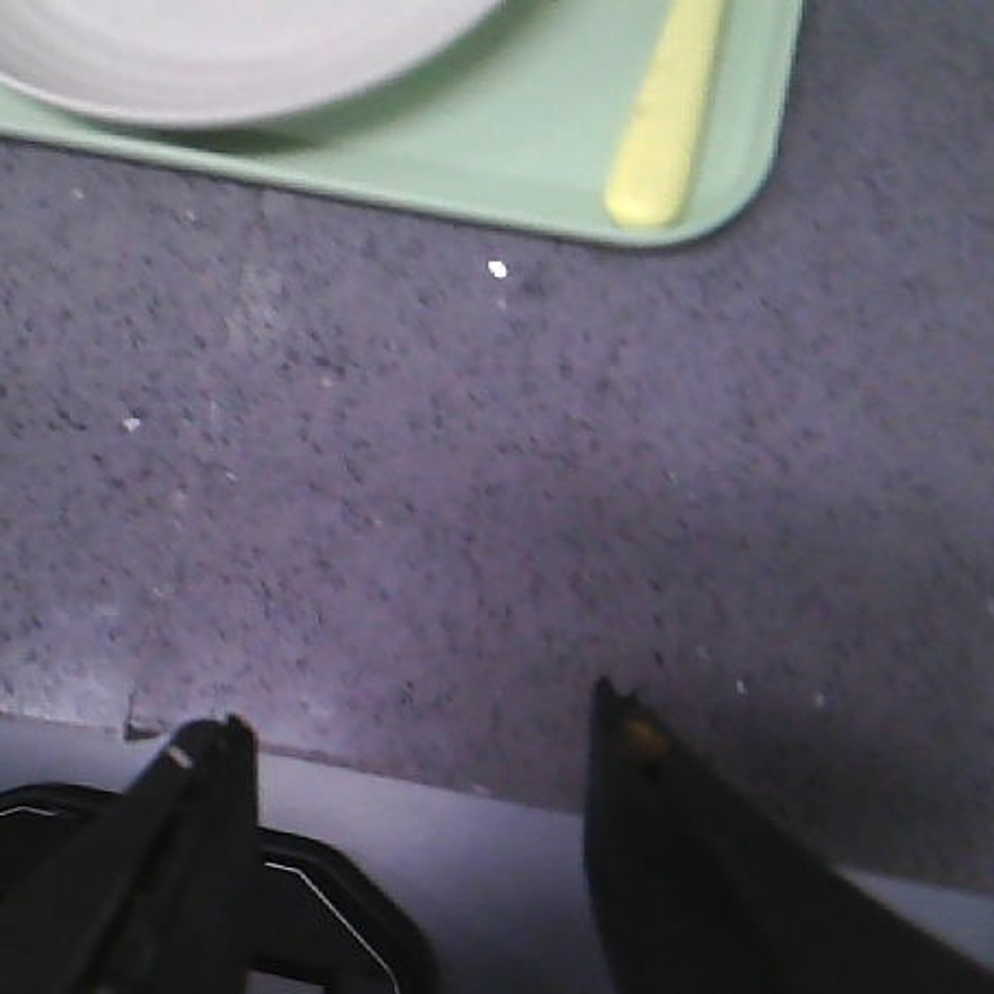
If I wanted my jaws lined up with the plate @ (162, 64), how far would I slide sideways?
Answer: Left: 7.5 cm
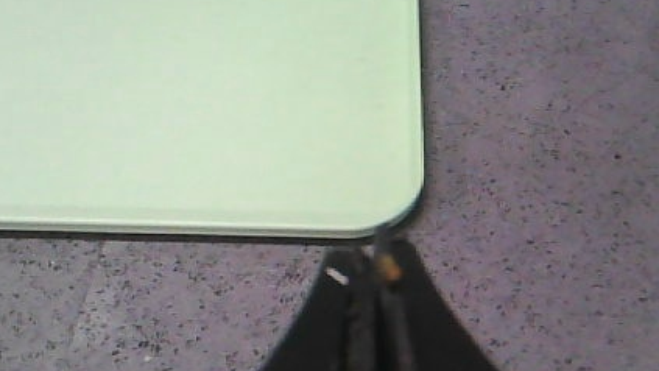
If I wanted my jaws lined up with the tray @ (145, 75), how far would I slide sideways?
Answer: Left: 11.9 cm
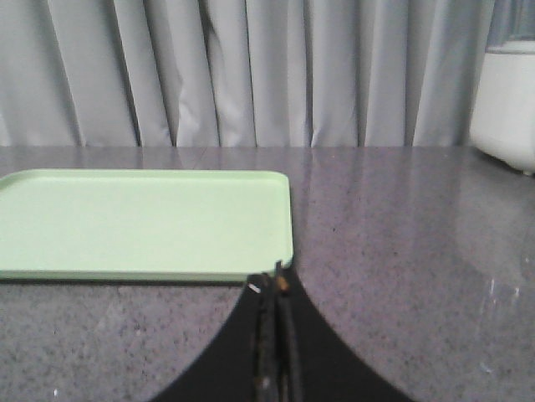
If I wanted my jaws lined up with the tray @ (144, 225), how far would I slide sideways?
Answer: Left: 13.1 cm
